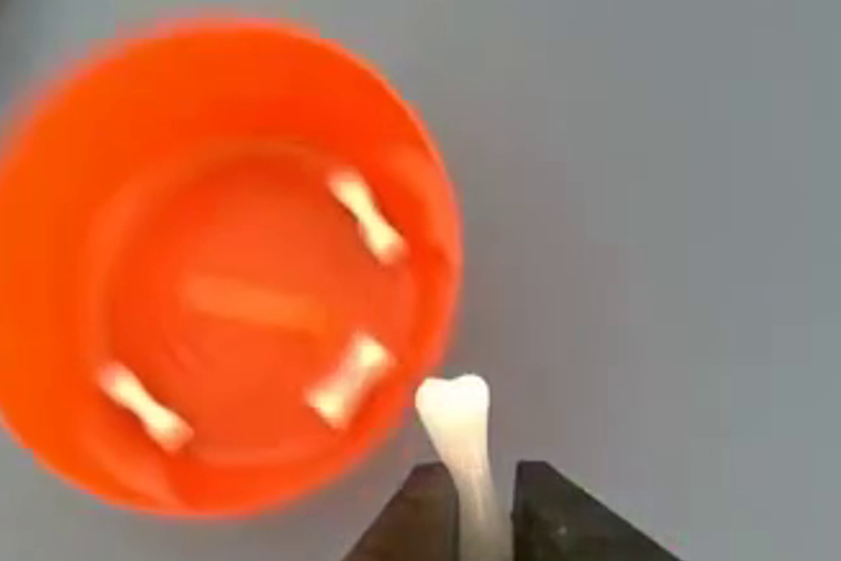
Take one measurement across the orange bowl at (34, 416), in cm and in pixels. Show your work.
Actual size ≈ 11.7 cm
Opposite edges: (210, 21), (210, 513)
Apparent size = 513 - 21 = 492 px
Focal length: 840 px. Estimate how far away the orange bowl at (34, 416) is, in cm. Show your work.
Depth = focal length × actual size / apparent size = 840 × 11.7 / 492 = 20.0 cm
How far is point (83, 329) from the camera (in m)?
0.225
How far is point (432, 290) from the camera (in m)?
0.205
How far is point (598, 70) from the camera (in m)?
0.235
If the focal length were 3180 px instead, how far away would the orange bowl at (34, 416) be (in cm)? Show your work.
Depth = focal length × actual size / apparent size = 3180 × 11.7 / 492 = 75.6 cm
